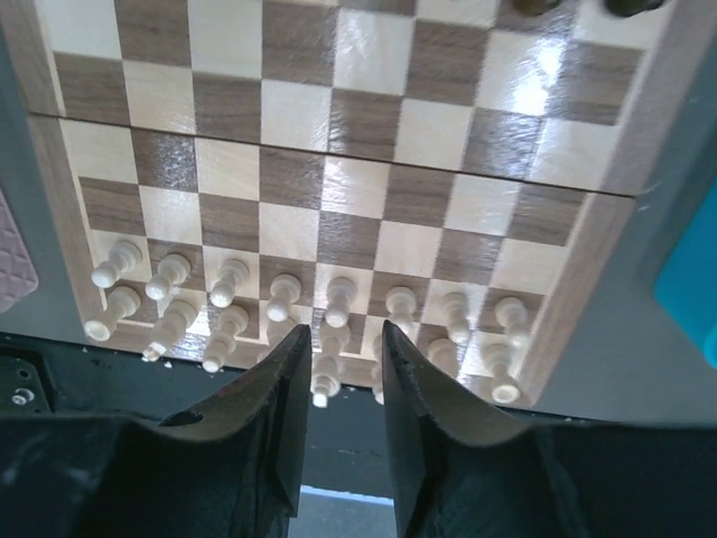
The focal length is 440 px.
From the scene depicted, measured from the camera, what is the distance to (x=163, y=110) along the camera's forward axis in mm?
197

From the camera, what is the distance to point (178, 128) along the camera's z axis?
201 mm

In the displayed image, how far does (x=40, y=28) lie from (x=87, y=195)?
0.245 ft

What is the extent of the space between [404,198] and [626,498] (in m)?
0.187

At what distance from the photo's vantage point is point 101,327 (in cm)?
22.8

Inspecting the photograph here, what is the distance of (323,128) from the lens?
0.196 metres

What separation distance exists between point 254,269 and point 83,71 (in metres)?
0.118

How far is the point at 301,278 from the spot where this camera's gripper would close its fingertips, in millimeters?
95

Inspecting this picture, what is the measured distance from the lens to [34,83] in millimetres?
196

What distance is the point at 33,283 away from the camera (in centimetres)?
28.0

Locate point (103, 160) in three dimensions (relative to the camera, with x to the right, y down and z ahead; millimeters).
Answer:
(-124, -55, 212)

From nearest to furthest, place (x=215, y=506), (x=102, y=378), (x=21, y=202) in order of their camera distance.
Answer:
(x=215, y=506) < (x=21, y=202) < (x=102, y=378)

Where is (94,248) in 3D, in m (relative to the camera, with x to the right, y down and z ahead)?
(-0.145, -0.013, 0.239)

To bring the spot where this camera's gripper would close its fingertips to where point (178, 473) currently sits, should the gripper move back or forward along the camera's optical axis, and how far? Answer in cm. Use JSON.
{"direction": "back", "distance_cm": 10.8}

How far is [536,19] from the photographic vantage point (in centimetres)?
16.9

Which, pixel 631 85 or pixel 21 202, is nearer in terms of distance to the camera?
pixel 631 85

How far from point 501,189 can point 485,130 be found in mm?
29

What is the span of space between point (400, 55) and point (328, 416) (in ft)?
0.811

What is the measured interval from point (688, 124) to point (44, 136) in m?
0.308

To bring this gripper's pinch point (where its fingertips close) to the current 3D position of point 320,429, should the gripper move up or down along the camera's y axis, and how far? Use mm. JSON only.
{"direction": "down", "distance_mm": 98}

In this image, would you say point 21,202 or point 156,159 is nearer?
point 156,159

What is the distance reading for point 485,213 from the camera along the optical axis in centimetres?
21.1

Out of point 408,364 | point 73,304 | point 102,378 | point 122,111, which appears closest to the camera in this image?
point 408,364

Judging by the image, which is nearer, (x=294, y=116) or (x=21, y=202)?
(x=294, y=116)

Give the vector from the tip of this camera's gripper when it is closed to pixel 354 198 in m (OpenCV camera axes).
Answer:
(0.002, -0.056, 0.063)

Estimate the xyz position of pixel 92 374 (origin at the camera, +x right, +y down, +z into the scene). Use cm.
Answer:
(-19.8, 7.6, 32.4)

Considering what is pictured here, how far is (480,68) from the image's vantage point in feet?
0.588
